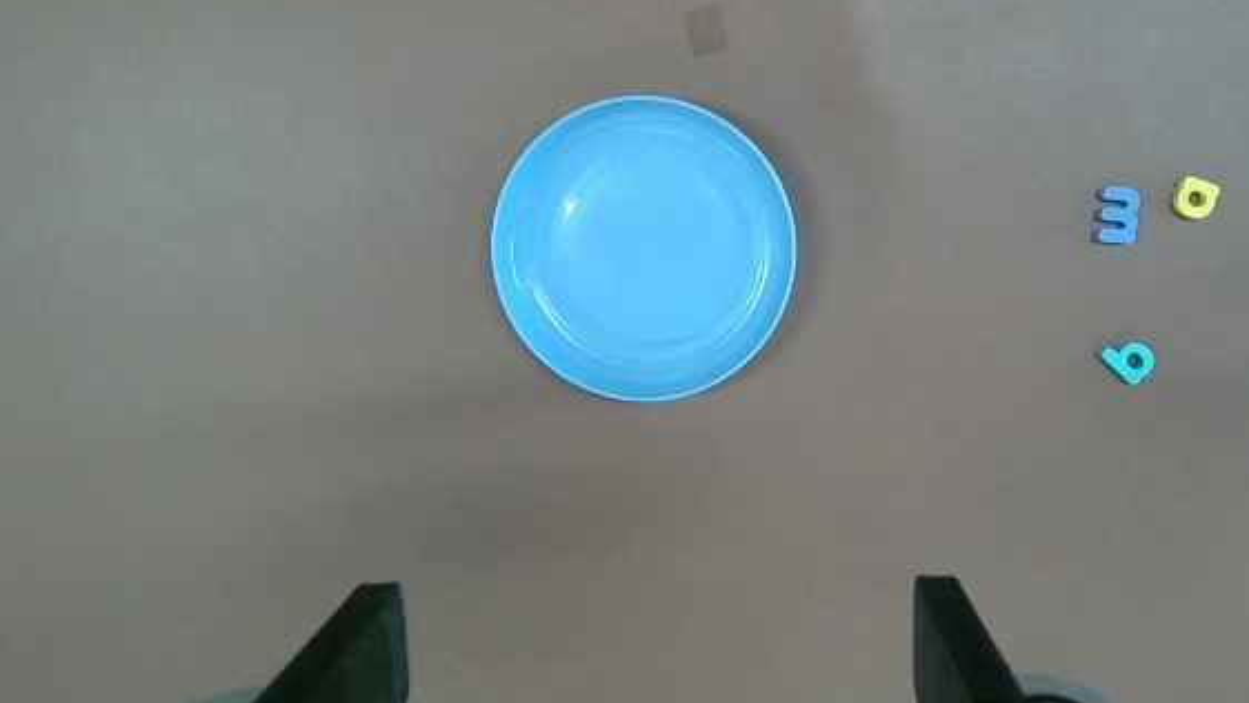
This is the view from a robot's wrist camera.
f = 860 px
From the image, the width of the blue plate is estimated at 20 cm.
